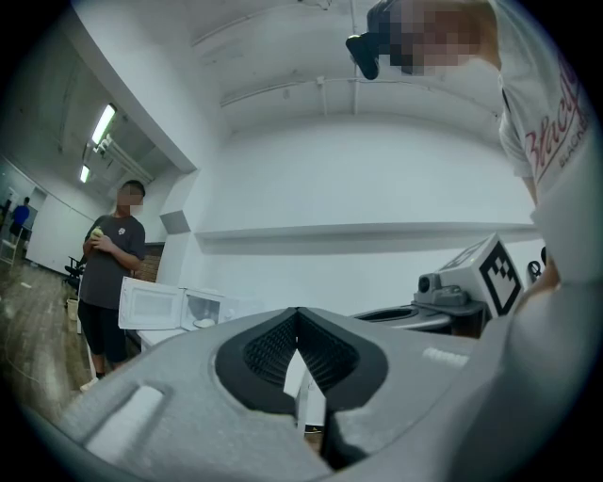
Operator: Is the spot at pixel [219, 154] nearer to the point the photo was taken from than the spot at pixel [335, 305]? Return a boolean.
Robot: false
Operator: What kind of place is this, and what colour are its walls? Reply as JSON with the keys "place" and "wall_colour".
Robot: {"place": "indoor room", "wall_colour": "white"}
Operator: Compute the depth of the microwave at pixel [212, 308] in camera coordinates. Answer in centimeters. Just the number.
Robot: 89.9
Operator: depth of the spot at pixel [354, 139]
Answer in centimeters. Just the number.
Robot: 118.5
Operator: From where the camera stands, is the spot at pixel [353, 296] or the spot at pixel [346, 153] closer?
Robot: spot at pixel [353, 296]
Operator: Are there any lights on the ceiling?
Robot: Yes, there are bright lights on the ceiling at the left.
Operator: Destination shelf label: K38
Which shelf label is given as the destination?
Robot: The destination shelf label is K38.
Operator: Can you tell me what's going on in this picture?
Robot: A fisheye view past a grey gripper with black jaws shows an indoor room where one person leans in close on the right and another stands on the left in a dark T-shirt and shorts.
